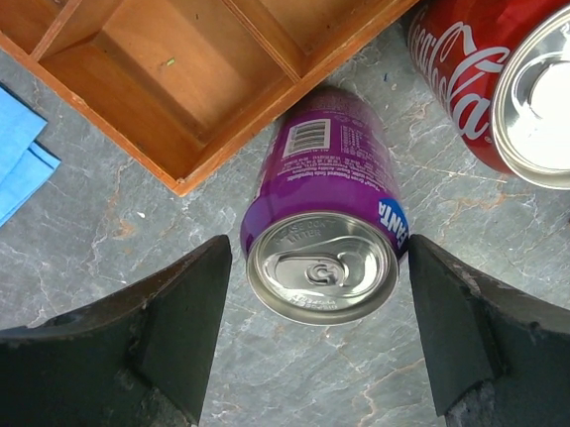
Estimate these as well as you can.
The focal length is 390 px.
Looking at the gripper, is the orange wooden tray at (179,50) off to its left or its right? The answer is left.
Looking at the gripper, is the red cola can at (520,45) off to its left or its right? The answer is right.
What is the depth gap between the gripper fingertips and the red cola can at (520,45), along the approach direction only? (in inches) 0.2 inches.
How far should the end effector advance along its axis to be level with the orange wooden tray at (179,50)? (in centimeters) 10.6 centimeters or so.
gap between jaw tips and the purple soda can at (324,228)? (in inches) Distance is 1.1 inches.
